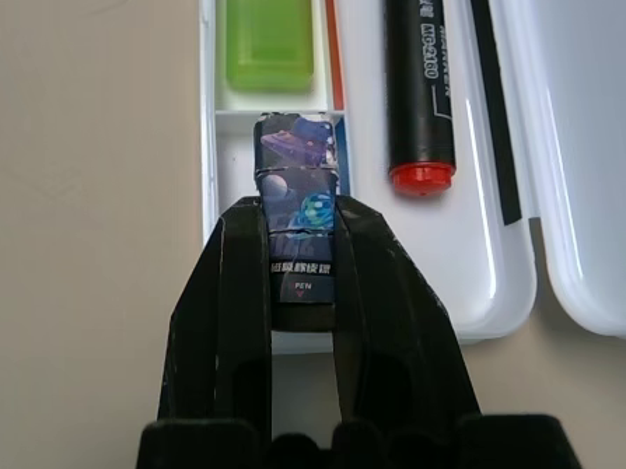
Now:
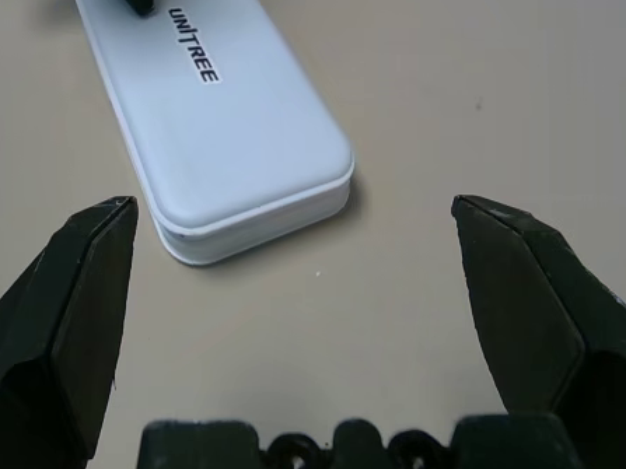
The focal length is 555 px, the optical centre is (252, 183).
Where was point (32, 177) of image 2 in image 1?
[27, 111]
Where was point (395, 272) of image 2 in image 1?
hidden
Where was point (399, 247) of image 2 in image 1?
[535, 394]
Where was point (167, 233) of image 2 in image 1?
hidden
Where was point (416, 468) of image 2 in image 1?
on the gripper
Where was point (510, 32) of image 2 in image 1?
out of view
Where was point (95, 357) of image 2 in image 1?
on the gripper
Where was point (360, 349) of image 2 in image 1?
out of view
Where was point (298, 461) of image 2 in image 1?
on the gripper
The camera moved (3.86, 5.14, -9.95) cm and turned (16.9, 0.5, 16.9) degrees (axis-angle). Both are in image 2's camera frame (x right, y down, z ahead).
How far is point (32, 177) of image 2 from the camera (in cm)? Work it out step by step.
Match in image 1: (27, 111)
Lens distortion: small
With the camera's turn undone = (27, 111) rotated by (-16.9, -0.5, -16.9) degrees = (29, 345)
Disparity in y = 345 − 177 = 168 px
Pixels from centre = 345 − 183 = 162 px
Depth = (focal length × move down − pixels from centre × move ahead) / disparity = (555 × 5.14 − 162 × (-9.95)) / 168 = (2852.7 − (-1611.9)) / 168 = 4464.6 / 168 = 26.6 cm
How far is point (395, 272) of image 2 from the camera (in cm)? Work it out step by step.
Match in image 1: hidden, so can't triangulate
Estimated depth ≈ 23.3 cm
